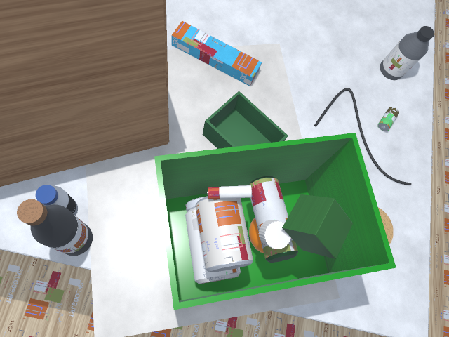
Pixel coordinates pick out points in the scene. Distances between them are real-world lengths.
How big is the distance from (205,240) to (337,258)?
0.253 metres

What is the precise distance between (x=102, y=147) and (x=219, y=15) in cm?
43.0

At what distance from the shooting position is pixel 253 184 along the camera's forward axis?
630mm

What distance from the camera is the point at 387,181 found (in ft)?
2.619

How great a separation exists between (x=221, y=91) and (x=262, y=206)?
1.028 ft

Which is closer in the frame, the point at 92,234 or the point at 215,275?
the point at 215,275

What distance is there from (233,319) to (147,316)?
2.367 feet

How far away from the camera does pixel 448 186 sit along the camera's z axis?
5.188 ft

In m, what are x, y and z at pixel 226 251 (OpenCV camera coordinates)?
(0.003, 0.121, 0.552)

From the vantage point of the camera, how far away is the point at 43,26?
0.375 metres

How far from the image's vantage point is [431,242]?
4.892 ft

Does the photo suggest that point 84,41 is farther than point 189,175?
No

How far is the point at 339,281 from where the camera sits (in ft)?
2.353

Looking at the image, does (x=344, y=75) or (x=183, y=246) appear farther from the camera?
(x=344, y=75)

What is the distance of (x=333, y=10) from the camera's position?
92.9cm

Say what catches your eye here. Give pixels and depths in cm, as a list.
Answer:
- battery [229, 192]: 56.2 cm

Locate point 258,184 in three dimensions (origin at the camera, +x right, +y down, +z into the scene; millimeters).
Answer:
(56, 27, 624)

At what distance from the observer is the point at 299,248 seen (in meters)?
0.724
